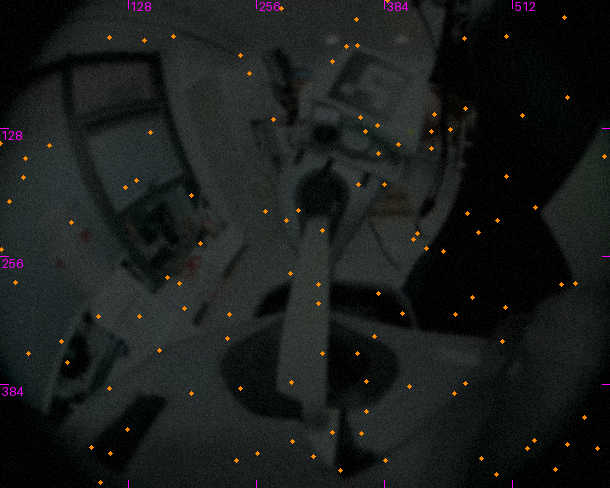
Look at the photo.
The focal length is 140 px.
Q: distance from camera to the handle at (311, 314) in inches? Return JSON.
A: {"answer_in": 3.0}
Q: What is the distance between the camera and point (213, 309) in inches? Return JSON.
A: {"answer_in": 45.2}
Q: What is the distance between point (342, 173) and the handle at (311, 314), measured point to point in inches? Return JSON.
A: {"answer_in": 4.4}
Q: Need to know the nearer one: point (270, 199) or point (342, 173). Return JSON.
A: {"answer": "point (342, 173)"}
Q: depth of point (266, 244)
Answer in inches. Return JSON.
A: {"answer_in": 67.0}
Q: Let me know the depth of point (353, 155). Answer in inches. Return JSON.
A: {"answer_in": 4.3}
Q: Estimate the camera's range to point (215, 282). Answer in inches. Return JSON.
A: {"answer_in": 40.1}
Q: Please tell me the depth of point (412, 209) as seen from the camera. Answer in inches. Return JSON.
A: {"answer_in": 66.7}
